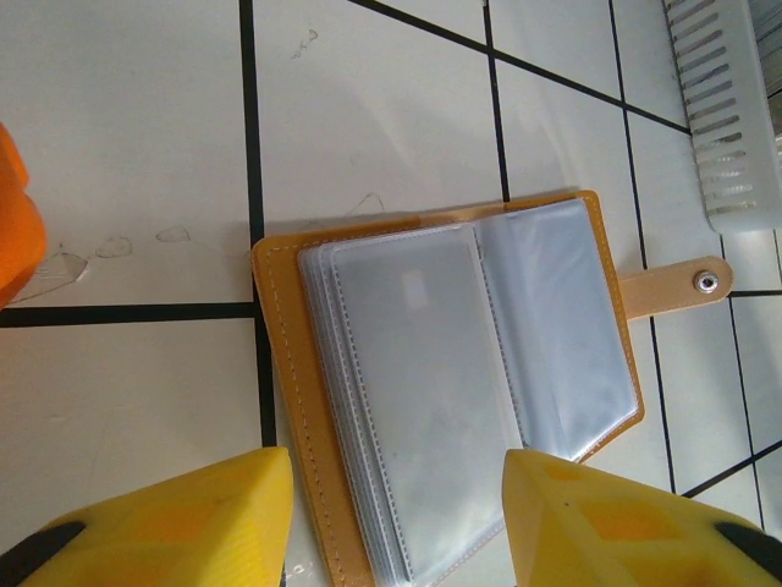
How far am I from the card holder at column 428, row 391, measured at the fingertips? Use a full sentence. The card holder at column 428, row 391 lies roughly 1.9 in from the fingertips.
